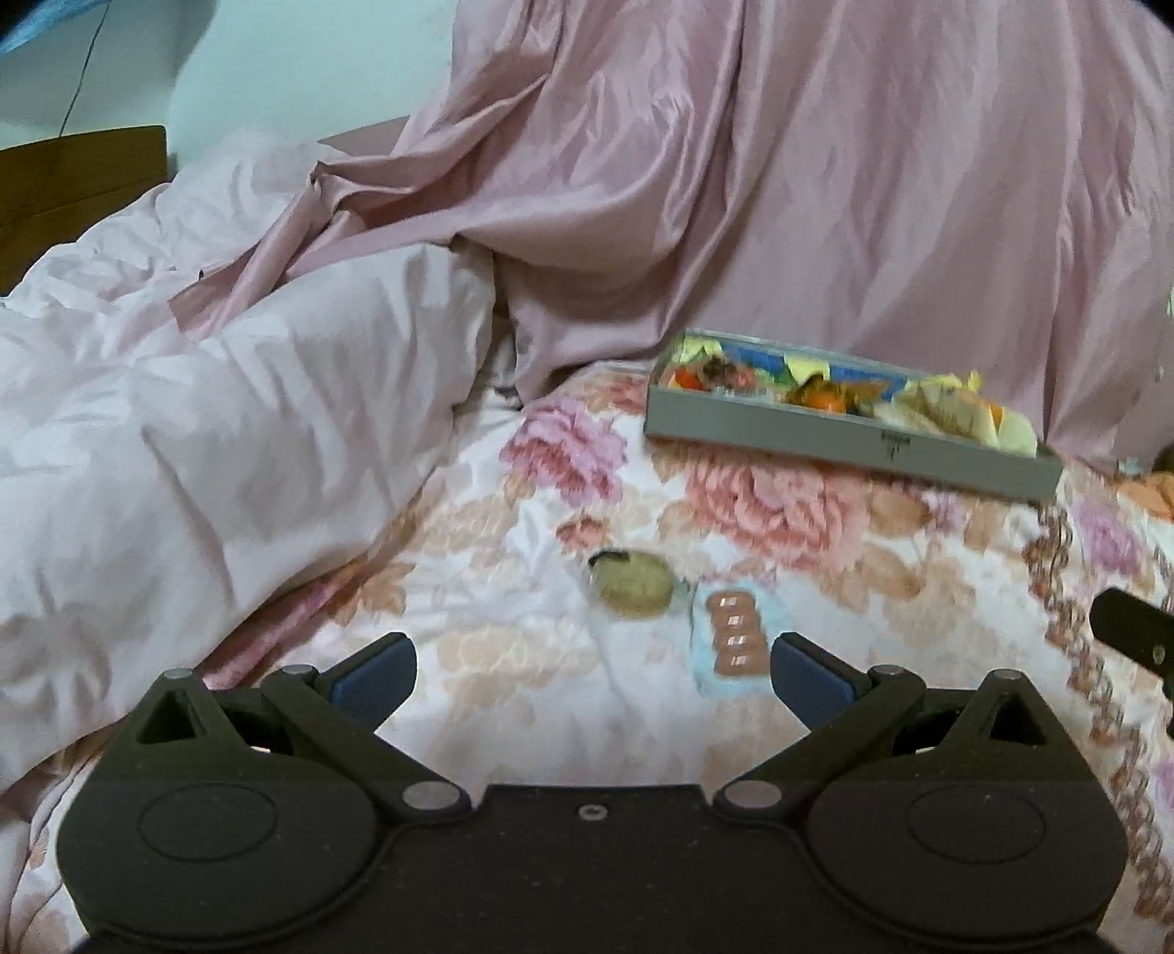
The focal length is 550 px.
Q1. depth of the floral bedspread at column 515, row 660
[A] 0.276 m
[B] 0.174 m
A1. A

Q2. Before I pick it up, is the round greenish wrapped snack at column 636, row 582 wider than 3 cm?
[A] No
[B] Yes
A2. B

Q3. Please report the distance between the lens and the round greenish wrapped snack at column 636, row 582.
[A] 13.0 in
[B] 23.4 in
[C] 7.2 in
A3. A

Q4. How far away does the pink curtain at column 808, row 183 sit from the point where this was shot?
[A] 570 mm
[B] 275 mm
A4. A

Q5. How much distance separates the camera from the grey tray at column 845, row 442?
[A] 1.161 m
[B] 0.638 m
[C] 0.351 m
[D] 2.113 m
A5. C

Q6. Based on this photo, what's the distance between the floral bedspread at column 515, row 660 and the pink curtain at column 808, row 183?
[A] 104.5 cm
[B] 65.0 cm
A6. B

